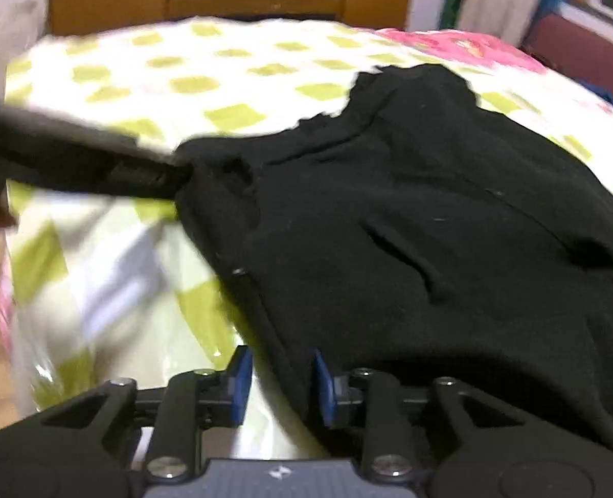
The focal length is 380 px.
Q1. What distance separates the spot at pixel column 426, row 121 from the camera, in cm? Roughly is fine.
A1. About 33 centimeters.

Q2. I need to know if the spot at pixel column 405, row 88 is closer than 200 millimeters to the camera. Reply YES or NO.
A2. NO.

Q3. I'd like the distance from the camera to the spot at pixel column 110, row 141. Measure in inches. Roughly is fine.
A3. About 5 inches.

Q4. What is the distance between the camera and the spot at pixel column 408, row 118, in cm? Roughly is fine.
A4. About 33 centimeters.

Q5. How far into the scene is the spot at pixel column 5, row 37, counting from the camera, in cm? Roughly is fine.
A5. About 94 centimeters.

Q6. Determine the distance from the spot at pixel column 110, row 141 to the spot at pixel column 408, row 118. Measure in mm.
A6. About 278 millimeters.

